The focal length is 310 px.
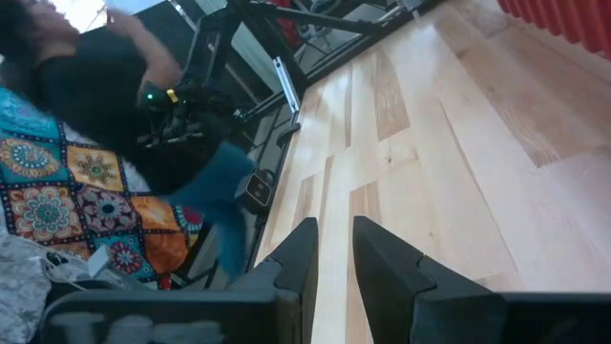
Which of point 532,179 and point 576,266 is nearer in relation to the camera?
point 576,266

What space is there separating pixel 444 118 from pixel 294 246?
346 mm

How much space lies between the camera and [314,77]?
0.81 metres

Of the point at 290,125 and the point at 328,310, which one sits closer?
the point at 328,310

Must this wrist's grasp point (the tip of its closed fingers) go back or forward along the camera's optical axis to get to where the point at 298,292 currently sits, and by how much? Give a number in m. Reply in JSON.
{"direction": "back", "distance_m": 0.052}

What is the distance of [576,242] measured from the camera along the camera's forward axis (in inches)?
7.75

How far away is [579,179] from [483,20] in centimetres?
36.3

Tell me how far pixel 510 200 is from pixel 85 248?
2151mm

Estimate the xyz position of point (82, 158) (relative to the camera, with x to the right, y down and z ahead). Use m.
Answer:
(-1.460, -0.101, 1.997)

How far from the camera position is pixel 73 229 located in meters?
1.77

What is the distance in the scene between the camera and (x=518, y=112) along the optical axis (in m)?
0.30

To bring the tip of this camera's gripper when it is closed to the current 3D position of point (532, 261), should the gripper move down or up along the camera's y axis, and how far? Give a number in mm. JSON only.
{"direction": "down", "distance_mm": 40}

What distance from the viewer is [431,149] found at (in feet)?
1.14

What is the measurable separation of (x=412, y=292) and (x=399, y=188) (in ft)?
0.93

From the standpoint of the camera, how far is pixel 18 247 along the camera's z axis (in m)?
1.32

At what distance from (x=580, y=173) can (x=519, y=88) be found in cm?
13.7

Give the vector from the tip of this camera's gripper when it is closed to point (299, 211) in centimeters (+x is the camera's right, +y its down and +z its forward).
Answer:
(-2.1, 3.3, 31.6)

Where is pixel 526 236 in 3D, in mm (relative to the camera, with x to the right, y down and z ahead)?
(156, 45, 218)

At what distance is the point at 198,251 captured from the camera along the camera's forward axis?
7.884ft

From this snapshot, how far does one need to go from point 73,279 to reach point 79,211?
0.60 m

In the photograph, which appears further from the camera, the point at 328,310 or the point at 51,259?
the point at 51,259

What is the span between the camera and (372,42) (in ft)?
2.41

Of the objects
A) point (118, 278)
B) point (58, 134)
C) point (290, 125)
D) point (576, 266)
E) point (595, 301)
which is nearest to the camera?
point (595, 301)

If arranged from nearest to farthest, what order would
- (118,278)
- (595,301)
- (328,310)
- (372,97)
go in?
(595,301)
(328,310)
(372,97)
(118,278)

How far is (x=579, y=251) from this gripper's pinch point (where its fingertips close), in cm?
18.3

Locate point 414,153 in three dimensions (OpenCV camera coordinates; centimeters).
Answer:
(12.5, -2.4, 35.9)

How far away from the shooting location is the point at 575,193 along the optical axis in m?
0.22
